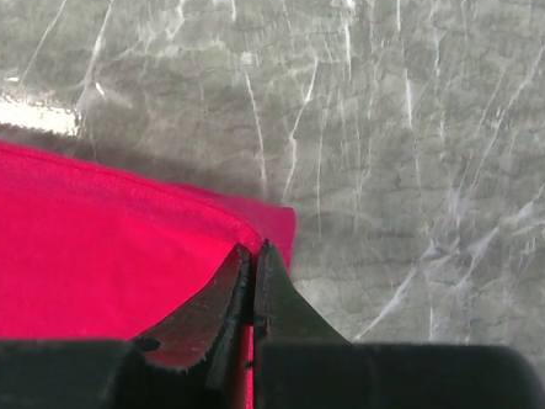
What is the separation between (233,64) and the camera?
0.706 feet

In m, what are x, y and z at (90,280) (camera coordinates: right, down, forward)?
(-0.078, 0.032, 0.208)

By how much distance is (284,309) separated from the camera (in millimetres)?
93

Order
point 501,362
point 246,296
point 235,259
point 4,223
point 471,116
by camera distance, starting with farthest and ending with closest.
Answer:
point 471,116
point 4,223
point 235,259
point 246,296
point 501,362

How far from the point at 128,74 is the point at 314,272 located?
12.3 cm

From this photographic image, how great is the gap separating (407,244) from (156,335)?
0.176 meters

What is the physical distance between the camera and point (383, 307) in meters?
0.236

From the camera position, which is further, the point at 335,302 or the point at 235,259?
the point at 335,302

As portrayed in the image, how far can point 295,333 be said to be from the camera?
82 millimetres

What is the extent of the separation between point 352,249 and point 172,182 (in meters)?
0.089

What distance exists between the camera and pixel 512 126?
0.771ft

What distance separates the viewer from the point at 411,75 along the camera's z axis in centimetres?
22.6

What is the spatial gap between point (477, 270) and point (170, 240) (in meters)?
0.151

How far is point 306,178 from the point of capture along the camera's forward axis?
22.5 cm

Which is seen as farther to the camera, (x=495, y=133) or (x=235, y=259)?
(x=495, y=133)

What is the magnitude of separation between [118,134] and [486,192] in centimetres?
17.6

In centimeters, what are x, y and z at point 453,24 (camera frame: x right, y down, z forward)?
(8.5, -8.5, 22.6)

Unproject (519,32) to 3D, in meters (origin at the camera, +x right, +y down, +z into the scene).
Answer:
(0.119, -0.083, 0.230)

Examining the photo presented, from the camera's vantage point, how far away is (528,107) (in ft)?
0.771

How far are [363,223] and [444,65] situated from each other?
0.084m

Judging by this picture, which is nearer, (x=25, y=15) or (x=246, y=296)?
(x=246, y=296)

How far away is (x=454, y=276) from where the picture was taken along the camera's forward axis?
23.9 centimetres

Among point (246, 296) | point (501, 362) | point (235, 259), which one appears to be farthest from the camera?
point (235, 259)
